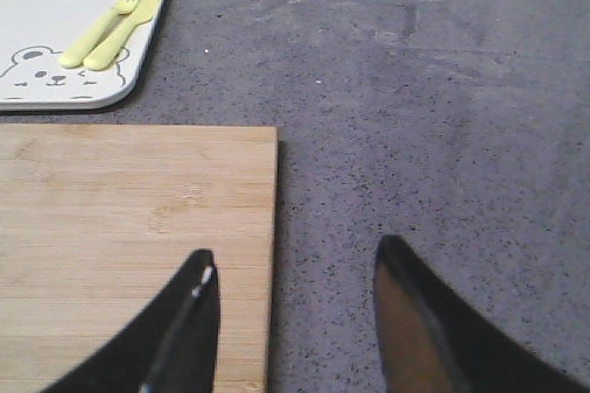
Is the wooden cutting board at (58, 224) inside 20 cm of the manipulator's finger tips? no
